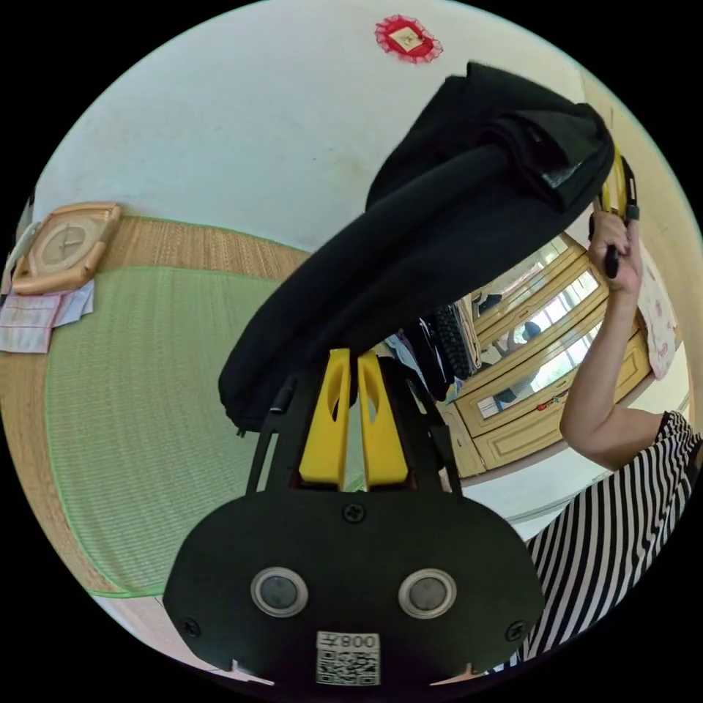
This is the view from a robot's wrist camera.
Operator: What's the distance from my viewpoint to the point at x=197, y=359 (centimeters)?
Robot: It's about 47.6 centimeters away.
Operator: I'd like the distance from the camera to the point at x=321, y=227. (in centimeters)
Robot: I'd estimate 105.8 centimeters.
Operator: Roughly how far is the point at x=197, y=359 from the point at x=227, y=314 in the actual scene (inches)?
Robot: About 7.9 inches, straight-line.
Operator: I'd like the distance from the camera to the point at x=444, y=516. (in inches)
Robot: Roughly 1.7 inches from the viewpoint.
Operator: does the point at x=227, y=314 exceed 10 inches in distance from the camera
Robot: Yes.
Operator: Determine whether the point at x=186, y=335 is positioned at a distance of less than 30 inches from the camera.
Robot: Yes.
